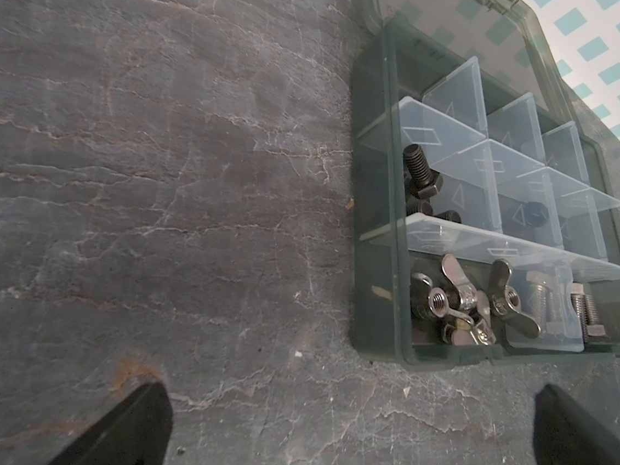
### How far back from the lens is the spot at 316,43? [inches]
9.9 in or so.

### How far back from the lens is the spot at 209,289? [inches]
7.2 in or so.

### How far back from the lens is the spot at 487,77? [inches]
10.5 in or so.

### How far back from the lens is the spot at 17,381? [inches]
5.7 in or so.

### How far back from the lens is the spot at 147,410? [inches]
4.0 in or so.

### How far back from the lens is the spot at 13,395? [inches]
5.7 in or so.

